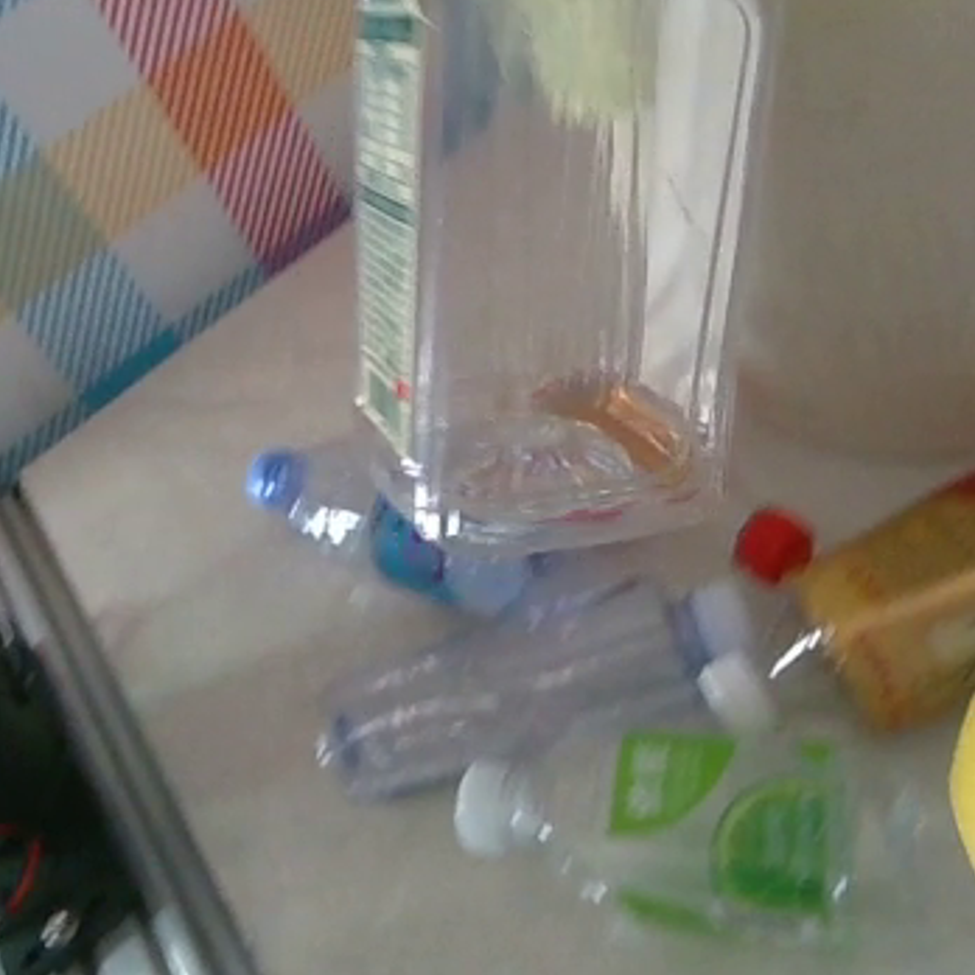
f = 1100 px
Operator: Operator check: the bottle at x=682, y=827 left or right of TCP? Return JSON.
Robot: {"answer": "right"}
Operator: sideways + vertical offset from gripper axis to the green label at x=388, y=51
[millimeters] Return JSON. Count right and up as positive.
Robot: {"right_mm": -2, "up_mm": 38}
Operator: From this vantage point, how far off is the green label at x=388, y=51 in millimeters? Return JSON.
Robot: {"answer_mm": 162}
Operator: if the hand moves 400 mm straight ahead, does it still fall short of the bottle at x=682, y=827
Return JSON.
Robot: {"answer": false}
